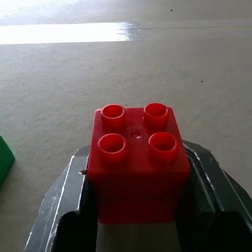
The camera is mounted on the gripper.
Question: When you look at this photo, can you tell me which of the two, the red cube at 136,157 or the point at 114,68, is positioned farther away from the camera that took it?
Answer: the point at 114,68

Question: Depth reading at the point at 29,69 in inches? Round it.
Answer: 7 inches

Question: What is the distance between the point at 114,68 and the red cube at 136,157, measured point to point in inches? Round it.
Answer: 5 inches

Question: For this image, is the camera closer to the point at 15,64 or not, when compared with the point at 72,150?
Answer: no

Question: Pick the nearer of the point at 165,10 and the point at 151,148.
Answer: the point at 151,148

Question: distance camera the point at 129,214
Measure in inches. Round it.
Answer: 3 inches

